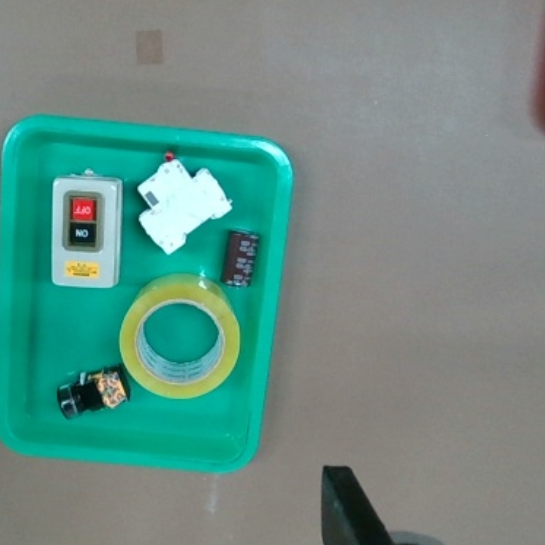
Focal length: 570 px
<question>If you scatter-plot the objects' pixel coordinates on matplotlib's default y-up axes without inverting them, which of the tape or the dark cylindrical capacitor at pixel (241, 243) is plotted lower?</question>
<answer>The dark cylindrical capacitor.</answer>
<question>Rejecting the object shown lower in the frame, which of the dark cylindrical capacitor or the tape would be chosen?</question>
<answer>The dark cylindrical capacitor.</answer>
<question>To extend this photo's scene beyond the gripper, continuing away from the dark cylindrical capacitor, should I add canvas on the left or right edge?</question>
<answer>Left.</answer>
